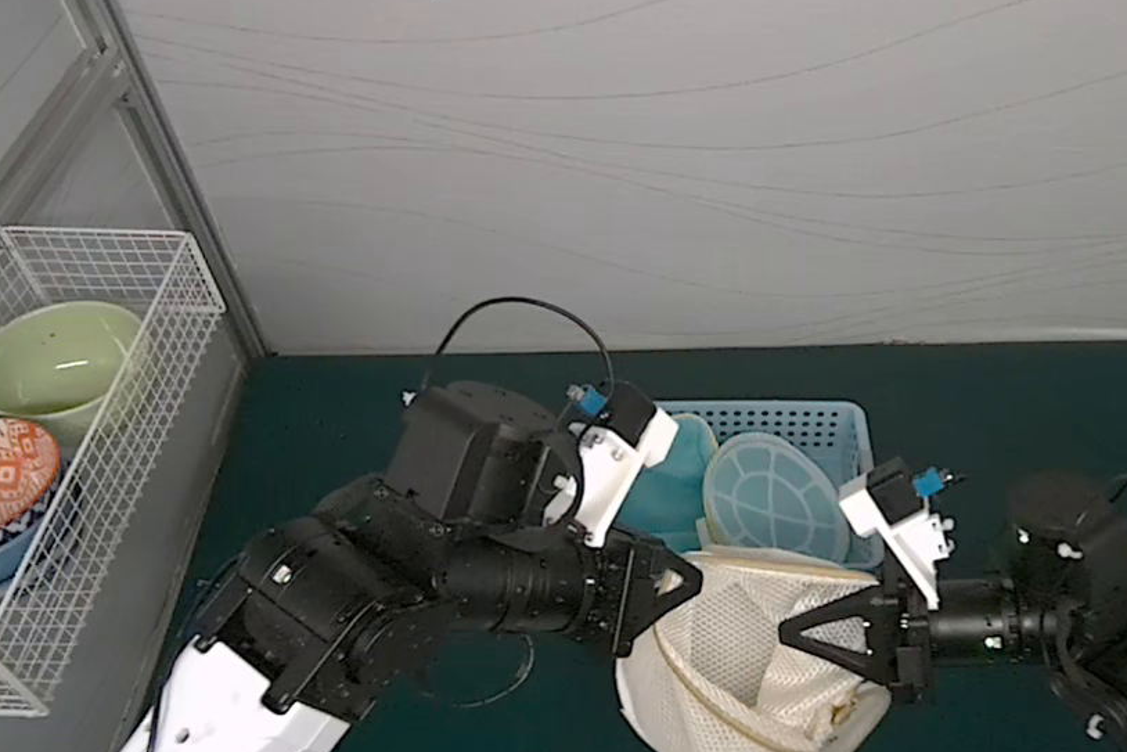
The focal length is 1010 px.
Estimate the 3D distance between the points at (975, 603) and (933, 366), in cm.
64.0
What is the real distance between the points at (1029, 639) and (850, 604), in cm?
11.3
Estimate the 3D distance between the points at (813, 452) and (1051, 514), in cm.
52.1
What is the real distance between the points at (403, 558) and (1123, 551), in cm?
40.0
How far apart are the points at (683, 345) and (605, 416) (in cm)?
66.9
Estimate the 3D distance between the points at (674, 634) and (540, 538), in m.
0.141
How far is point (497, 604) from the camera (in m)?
0.517
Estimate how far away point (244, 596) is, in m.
0.435
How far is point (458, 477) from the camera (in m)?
0.462
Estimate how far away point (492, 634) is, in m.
0.519
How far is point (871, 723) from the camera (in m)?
0.824
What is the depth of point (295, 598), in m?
0.432
